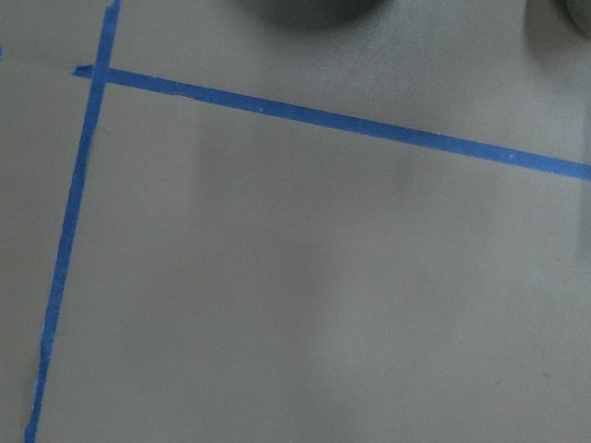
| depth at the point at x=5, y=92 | 294 mm |
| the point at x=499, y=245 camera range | 285 mm |
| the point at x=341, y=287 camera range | 290 mm |
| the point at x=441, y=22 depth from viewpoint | 281 mm |
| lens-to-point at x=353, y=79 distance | 284 mm |
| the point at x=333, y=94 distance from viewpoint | 285 mm |
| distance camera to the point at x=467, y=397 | 289 mm |
